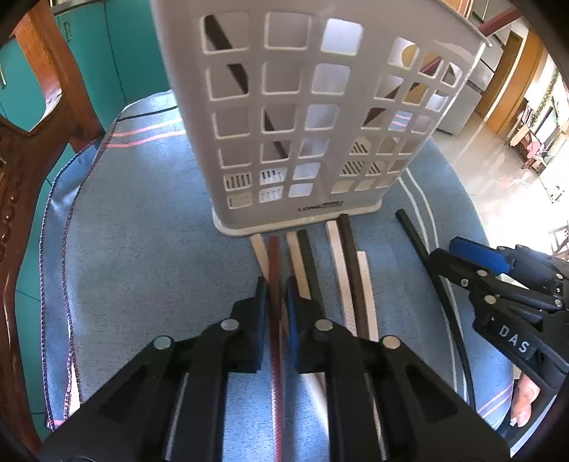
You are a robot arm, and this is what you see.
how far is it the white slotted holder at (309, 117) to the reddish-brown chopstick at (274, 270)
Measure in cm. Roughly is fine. 9 centimetres
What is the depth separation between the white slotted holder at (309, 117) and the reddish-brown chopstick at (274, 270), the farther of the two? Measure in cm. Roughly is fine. 5 centimetres
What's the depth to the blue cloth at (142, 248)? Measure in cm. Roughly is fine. 13 centimetres
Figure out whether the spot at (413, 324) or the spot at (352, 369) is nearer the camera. The spot at (352, 369)
